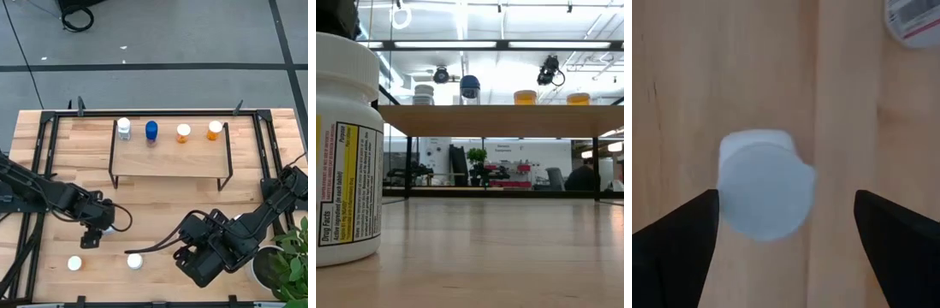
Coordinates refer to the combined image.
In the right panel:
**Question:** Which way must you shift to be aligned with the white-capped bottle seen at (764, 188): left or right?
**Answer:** Left.

